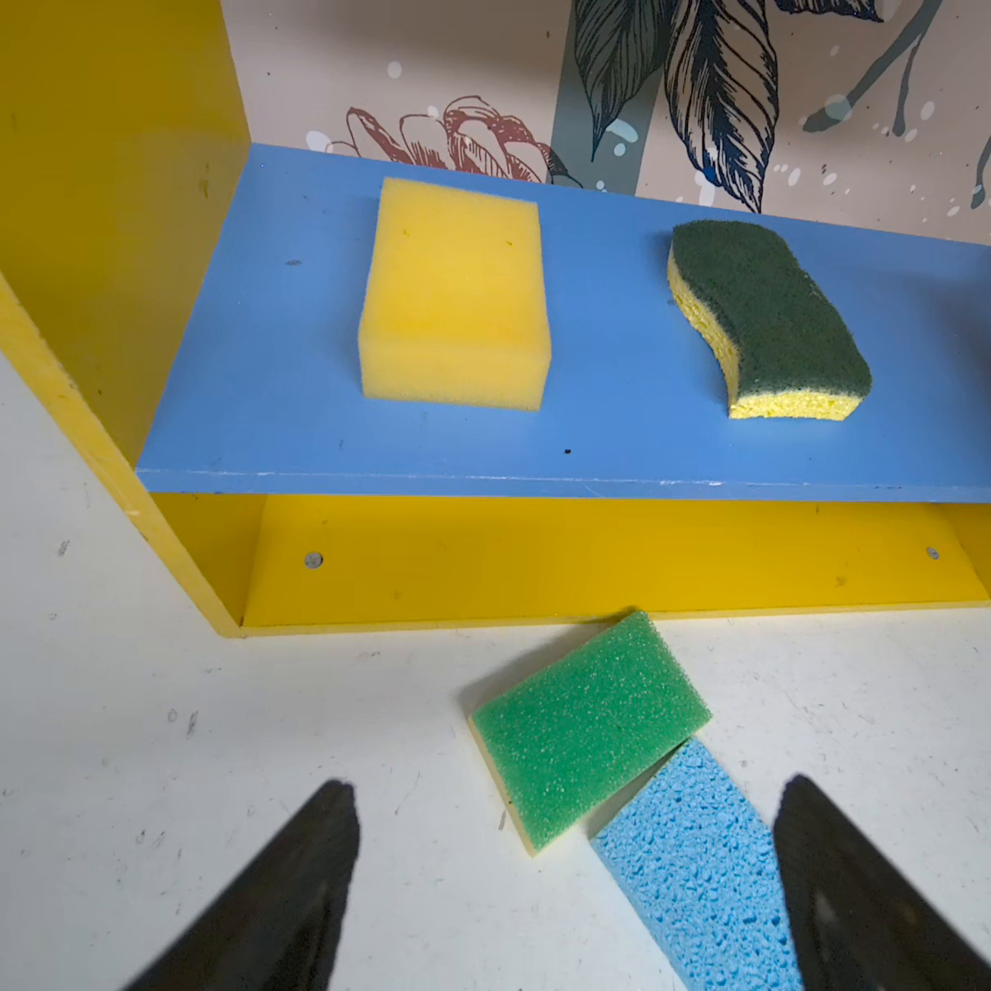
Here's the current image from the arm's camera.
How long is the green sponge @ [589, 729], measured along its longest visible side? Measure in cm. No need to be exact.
11
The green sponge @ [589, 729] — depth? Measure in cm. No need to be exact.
29
